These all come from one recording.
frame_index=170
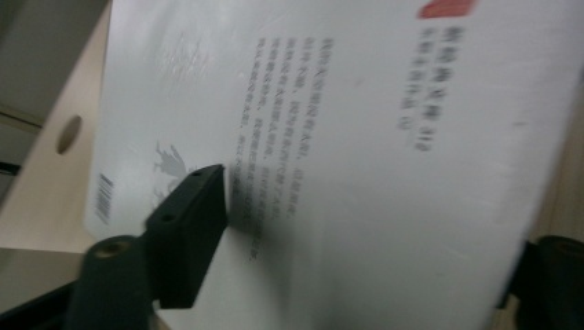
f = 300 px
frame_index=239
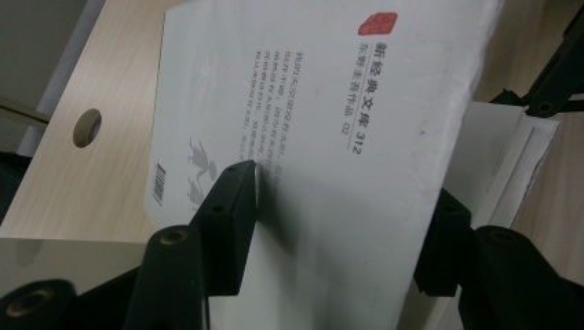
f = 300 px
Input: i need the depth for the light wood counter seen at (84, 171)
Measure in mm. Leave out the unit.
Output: 333
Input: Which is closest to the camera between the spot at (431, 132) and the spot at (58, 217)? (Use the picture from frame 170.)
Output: spot at (431, 132)
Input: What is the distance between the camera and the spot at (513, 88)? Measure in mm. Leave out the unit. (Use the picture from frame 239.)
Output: 186
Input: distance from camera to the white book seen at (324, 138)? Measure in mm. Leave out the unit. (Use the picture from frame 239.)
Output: 81
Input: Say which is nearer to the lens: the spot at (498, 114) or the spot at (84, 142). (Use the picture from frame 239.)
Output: spot at (498, 114)
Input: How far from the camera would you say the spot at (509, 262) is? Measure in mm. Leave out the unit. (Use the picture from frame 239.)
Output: 59
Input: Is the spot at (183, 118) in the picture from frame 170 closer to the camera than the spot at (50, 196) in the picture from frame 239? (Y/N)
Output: Y
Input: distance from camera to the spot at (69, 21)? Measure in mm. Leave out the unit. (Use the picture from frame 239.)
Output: 1509
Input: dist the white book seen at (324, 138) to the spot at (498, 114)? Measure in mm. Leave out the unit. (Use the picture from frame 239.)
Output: 82
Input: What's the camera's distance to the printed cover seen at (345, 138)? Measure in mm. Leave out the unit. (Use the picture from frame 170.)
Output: 74
